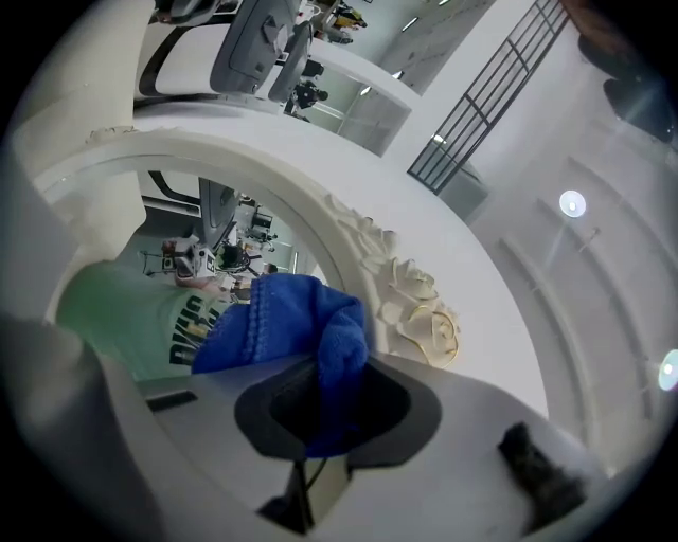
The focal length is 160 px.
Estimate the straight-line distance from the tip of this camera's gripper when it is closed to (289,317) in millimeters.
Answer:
36

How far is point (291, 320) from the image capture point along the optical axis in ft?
0.352

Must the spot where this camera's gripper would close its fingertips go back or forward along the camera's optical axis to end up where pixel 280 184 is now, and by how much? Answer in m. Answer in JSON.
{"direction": "forward", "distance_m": 0.091}

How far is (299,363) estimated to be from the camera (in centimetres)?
8.1

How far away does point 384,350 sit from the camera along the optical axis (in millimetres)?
100

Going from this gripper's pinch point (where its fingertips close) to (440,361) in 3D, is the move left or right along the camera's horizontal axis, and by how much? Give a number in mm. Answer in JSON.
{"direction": "right", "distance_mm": 75}

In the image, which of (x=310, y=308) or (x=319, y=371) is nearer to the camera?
(x=319, y=371)

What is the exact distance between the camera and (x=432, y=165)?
222.8cm

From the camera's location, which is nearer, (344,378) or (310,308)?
(344,378)

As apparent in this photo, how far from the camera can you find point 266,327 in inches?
3.94

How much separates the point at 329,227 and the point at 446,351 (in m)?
0.160

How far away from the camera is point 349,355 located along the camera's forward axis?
84 mm

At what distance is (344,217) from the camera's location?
0.587 feet

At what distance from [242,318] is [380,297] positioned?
0.105 m

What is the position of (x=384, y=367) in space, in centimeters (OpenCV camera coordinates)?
(2.2, 5.1, 7.5)

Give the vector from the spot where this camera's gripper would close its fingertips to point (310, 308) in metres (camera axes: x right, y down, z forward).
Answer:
(-0.015, -0.025, 0.007)

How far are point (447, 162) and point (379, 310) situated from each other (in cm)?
333.7

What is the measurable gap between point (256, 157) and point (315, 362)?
271 millimetres

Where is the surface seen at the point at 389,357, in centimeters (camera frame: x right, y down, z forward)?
(3.0, 5.4, 9.1)

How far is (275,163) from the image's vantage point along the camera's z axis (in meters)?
0.203

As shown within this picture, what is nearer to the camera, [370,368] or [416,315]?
[370,368]

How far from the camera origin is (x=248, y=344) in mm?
94

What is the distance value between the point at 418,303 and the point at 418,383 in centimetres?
7.4

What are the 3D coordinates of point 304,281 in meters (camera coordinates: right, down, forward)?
(-0.028, 0.008, 0.121)

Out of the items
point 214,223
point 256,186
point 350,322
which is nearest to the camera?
point 350,322

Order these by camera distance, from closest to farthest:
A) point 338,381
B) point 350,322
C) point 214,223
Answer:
point 338,381, point 350,322, point 214,223

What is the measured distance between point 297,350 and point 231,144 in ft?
1.005
